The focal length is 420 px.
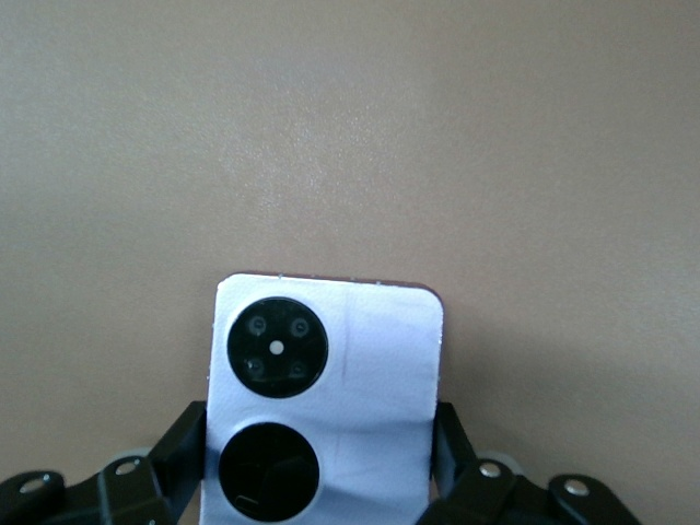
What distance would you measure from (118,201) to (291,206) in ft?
0.215

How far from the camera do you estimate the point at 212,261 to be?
156mm

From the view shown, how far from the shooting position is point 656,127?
0.493 ft

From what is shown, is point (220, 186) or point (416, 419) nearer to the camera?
point (416, 419)

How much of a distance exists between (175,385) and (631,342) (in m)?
0.165

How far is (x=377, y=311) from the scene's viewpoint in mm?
136

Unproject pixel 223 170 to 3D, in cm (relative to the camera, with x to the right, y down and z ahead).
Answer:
(-4.8, -3.5, 15.6)

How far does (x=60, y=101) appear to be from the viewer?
16.0 cm

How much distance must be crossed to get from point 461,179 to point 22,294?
17.0cm

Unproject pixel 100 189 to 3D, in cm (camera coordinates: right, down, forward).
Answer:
(-9.5, -2.8, 15.8)

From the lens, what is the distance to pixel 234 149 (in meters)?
0.156

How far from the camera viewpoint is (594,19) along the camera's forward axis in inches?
5.99

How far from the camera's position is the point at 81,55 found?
6.30 inches

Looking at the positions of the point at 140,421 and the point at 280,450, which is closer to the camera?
the point at 280,450

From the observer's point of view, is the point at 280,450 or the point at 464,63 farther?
the point at 464,63

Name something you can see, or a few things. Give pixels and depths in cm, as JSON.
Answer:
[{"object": "phone", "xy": [328, 373], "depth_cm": 13.5}]

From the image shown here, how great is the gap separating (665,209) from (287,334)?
13.9cm

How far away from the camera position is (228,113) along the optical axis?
157 mm
